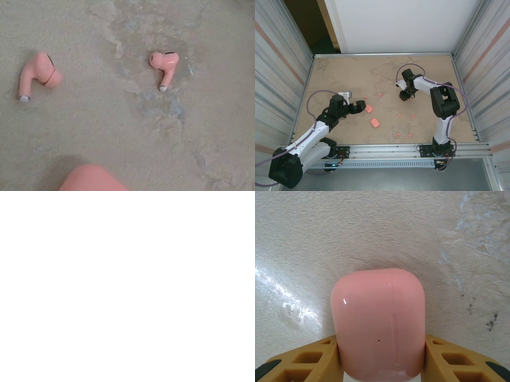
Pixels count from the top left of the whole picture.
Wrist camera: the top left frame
**Which is nearest the camera out of the surface at x=190, y=9 and the earbuds at x=39, y=76? Use a full sentence.**
Of the surface at x=190, y=9 and the earbuds at x=39, y=76, the shallower in depth is the earbuds at x=39, y=76.

**closest to cam between the surface at x=105, y=165 and the surface at x=68, y=180? Use a full sentence.**
Out of the surface at x=105, y=165 and the surface at x=68, y=180, closest to the camera is the surface at x=68, y=180.

**camera distance: the surface at x=45, y=90 less than the surface at x=232, y=173?**
yes

**how far away is the surface at x=108, y=112 from the camera in this shot
Give it in inches. Round it. Use a full sentence.**
The surface at x=108, y=112 lies at roughly 9 inches from the camera.

**The surface at x=45, y=17 — depth? Give it in inches. Round it. Use a full sentence.**
The surface at x=45, y=17 sits 9 inches from the camera.

